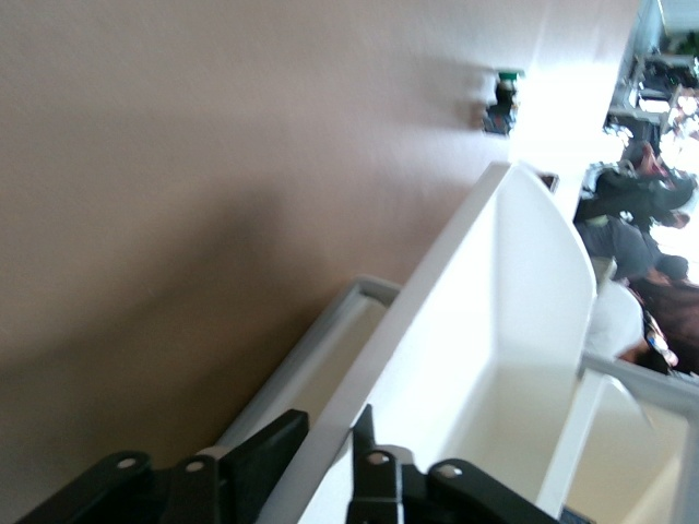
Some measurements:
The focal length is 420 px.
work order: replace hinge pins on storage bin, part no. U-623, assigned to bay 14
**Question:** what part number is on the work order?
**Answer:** the part number is U-623.

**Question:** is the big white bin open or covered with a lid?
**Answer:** it's open, with no lid on it.

**Question:** How far is the surface at (326,237) located from the green-capped button near (505,98)? No need to be exact.
**Answer:** 332 mm

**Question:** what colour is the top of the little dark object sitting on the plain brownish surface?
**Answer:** green

**Question:** Find the distance between the surface at (95,343) and the camera. No need to be exact.
**Answer:** 227 mm

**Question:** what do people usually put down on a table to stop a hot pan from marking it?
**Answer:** a trivet or heat mat

**Question:** How far is the surface at (139,176) located from the surface at (16,108)? No need to be exact.
**Answer:** 57 mm

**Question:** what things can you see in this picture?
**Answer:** there are white and grey bins, black gripper fingers, a small dark object with a green top, and some people in the background.

**Question:** I need the depth offset of the surface at (442,133) relative to the surface at (16,108), please. No need to be exact.
**Answer:** 294 mm

